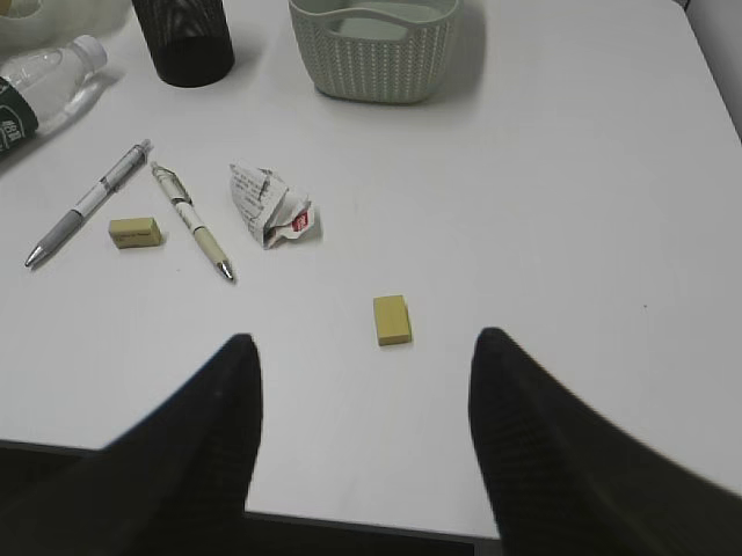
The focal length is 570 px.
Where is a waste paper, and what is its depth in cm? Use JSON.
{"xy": [271, 205], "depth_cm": 42.0}
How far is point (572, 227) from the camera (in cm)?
43.5
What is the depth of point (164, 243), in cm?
43.4
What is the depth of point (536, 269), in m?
0.412
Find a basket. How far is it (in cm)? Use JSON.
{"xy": [371, 46], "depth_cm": 47.5}
